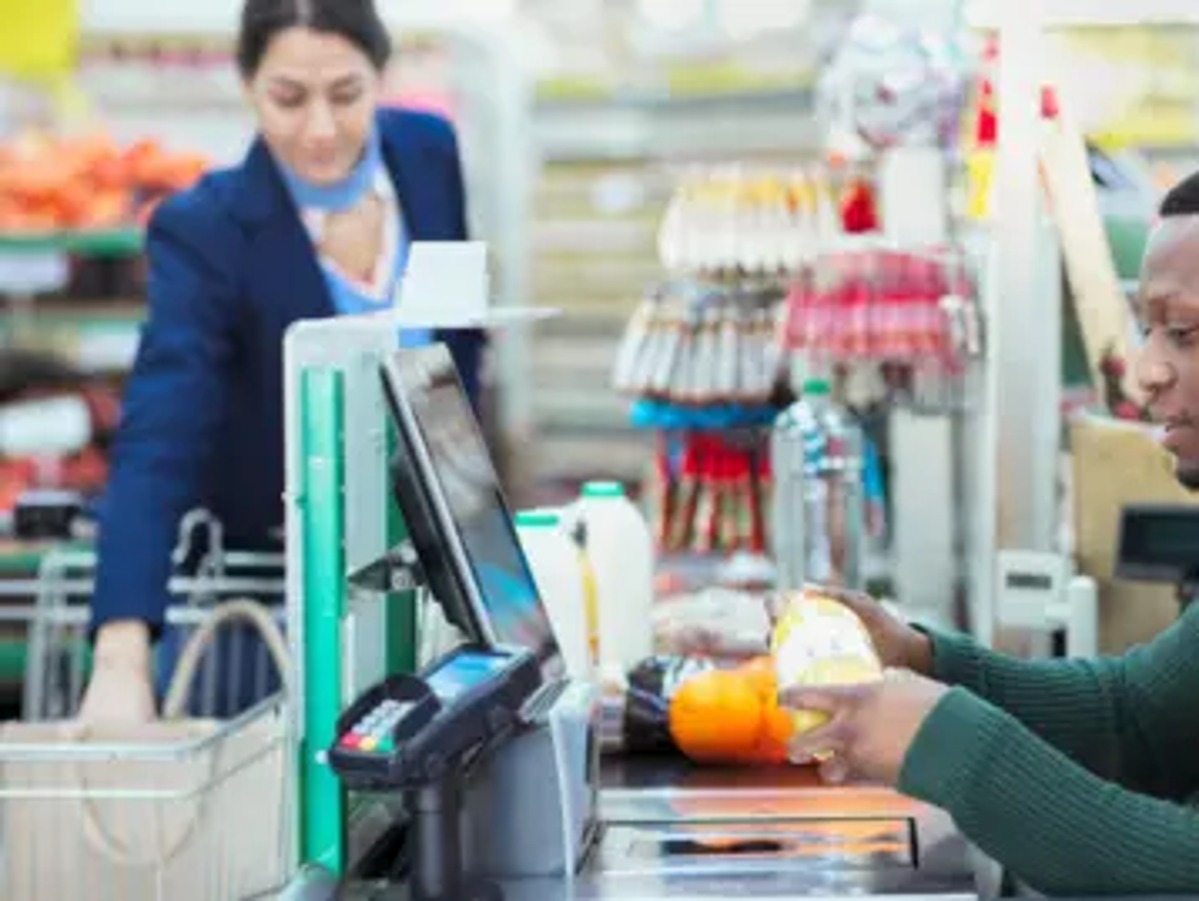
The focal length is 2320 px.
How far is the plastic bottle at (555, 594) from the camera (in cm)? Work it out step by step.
Edges: (526, 510), (588, 681)
Actual span: about 23.6 cm
Span in pixels = sqrt((588 - 526)^2 + (681 - 510)^2) = 182 px
Distance = focal length * actual span / span in pixels = 2320 * 23.6 / 182 = 300.8 cm
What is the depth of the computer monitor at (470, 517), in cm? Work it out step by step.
Edges: (400, 348), (508, 648)
Actual span: about 32.3 cm
Span in pixels = sqrt((508 - 400)^2 + (648 - 348)^2) = 319 px
Distance = focal length * actual span / span in pixels = 2320 * 32.3 / 319 = 234.9 cm
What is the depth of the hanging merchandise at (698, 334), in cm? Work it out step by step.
Edges: (618, 344), (782, 344)
Actual span: about 36.9 cm
Span in pixels = 782 - 618 = 164 px
Distance = focal length * actual span / span in pixels = 2320 * 36.9 / 164 = 522.0 cm
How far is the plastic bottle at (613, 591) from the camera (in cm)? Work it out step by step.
Edges: (601, 480), (623, 674)
Actual span: about 28.1 cm
Span in pixels = sqrt((623 - 601)^2 + (674 - 480)^2) = 195 px
Distance = focal length * actual span / span in pixels = 2320 * 28.1 / 195 = 334.3 cm
